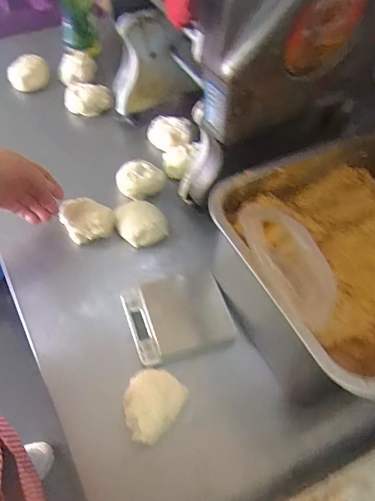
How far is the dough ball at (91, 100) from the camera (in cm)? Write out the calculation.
Edge pixels: (63, 100), (112, 100)
Real size ≈ 8.7 cm
Size in pixels = 112 - 63 = 49 px
Focal length ≈ 410 px
Depth = focal length · real size / size in pixels = 410 · 8.7 / 49 = 72.8 cm
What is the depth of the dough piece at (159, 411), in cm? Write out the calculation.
Edge pixels: (152, 368), (152, 445)
Real size ≈ 8.4 cm
Size in pixels = 445 - 368 = 77 px
Depth = focal length · real size / size in pixels = 410 · 8.4 / 77 = 44.7 cm
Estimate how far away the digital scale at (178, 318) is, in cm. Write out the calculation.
Edge pixels: (130, 332), (224, 301)
Real size ≈ 12.9 cm
Size in pixels = √((224 - 130)² + (332 - 301)²) = 99 px
Depth = focal length · real size / size in pixels = 410 · 12.9 / 99 = 53.4 cm
